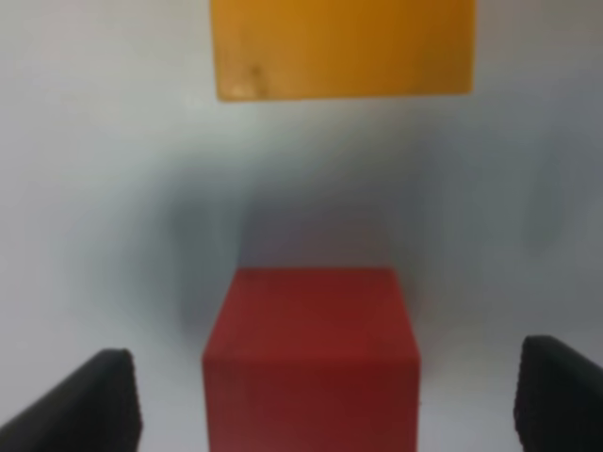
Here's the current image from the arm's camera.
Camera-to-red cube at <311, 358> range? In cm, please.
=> 10
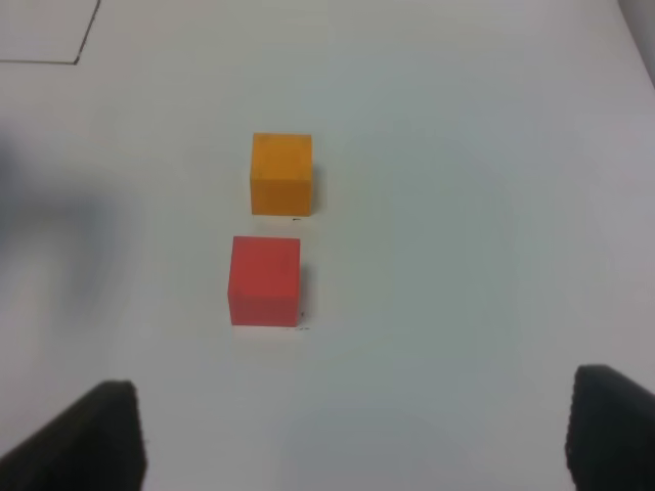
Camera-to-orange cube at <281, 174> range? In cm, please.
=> 41
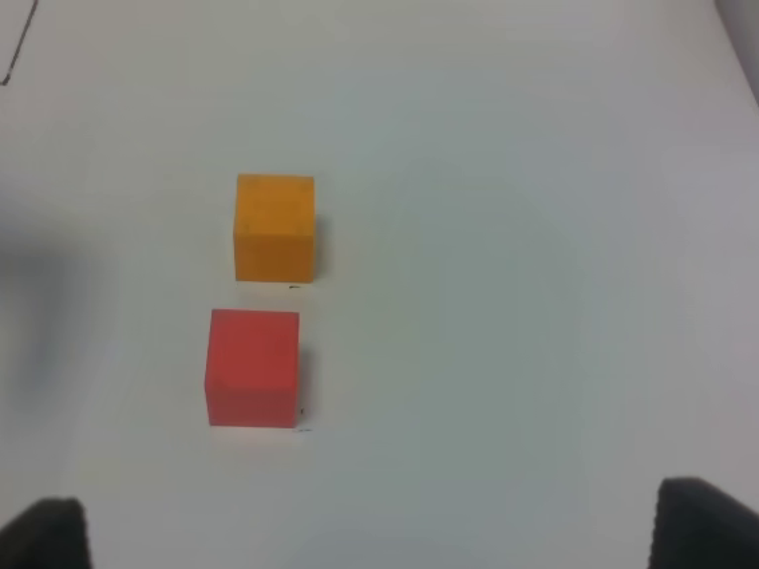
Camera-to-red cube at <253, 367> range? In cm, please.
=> 36
